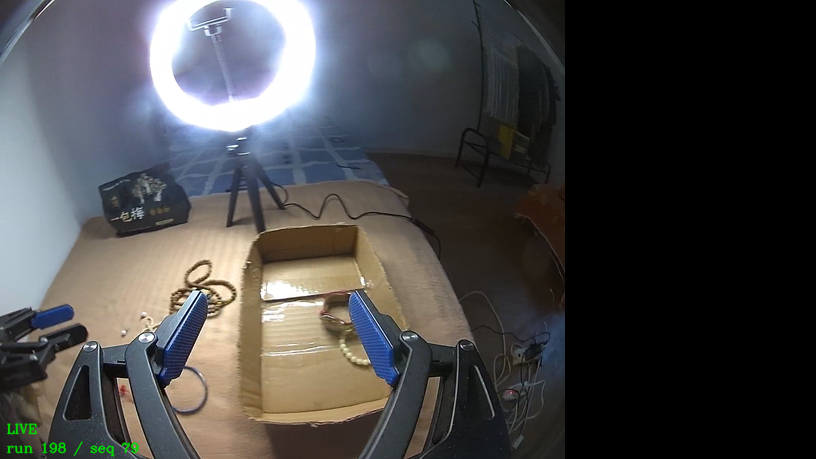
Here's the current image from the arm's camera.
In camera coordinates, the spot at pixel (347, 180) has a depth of 576 millimetres.
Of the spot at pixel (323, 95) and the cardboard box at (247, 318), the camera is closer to the cardboard box at (247, 318).
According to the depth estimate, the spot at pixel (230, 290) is 333 millimetres from the camera.
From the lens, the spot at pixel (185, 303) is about 96 millimetres away.
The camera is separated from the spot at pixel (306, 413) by 176 millimetres.
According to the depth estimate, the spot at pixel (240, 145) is 336 millimetres from the camera.
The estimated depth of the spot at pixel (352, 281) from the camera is 309 millimetres.
